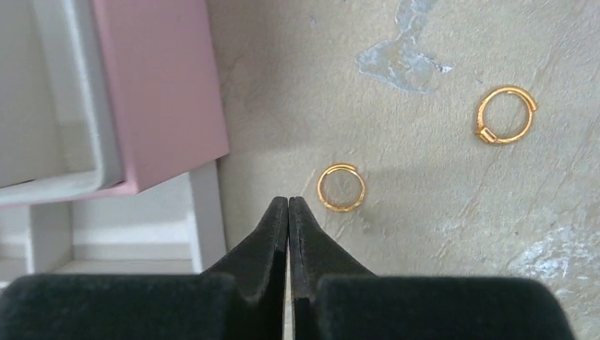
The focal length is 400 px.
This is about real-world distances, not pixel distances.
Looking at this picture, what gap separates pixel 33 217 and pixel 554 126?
222mm

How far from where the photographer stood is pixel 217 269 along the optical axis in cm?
8.3

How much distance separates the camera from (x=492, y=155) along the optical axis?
166mm

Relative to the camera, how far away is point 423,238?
17.7 cm

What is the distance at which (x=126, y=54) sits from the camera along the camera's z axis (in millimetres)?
109

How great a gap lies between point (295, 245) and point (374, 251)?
3.64 inches

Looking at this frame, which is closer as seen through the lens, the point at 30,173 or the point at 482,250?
the point at 30,173

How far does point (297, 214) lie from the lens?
0.400ft

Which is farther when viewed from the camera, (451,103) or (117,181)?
(451,103)

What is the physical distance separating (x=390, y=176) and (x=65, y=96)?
133 mm

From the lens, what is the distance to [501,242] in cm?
17.1

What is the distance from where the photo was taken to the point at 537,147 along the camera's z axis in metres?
0.162

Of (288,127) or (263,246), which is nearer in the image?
(263,246)

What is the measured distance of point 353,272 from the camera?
0.263 ft

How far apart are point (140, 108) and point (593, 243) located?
7.09 inches

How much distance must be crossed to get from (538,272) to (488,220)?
0.031 m

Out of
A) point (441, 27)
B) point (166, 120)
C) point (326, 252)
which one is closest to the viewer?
point (326, 252)

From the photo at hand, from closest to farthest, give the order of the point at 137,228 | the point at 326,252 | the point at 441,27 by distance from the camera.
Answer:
1. the point at 326,252
2. the point at 441,27
3. the point at 137,228

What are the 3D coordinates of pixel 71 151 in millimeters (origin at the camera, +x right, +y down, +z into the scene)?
(-86, -7, 149)

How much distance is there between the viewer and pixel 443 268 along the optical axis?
178 mm

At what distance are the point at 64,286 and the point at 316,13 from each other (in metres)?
0.156

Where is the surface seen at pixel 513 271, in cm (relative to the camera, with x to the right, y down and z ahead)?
(9.1, 4.3, 17.3)

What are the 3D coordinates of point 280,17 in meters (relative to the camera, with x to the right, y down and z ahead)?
(-0.009, -0.065, 0.170)
